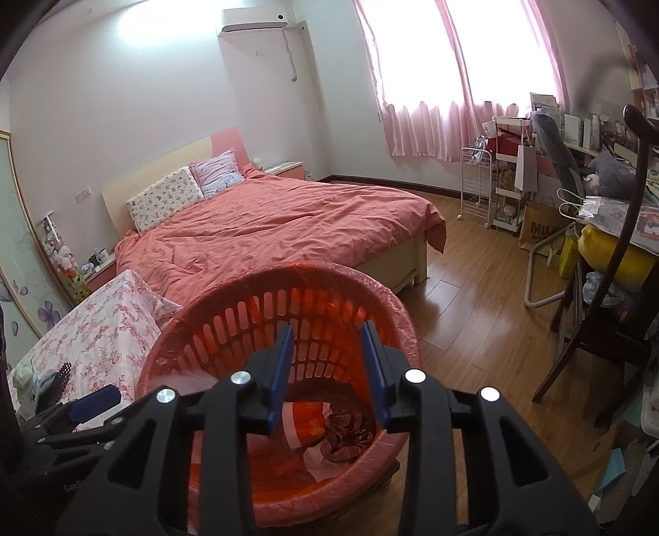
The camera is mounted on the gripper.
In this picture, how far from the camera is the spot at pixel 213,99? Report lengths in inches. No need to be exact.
77in

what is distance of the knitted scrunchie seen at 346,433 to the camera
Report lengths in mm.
313mm

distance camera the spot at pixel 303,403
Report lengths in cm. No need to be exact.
38cm

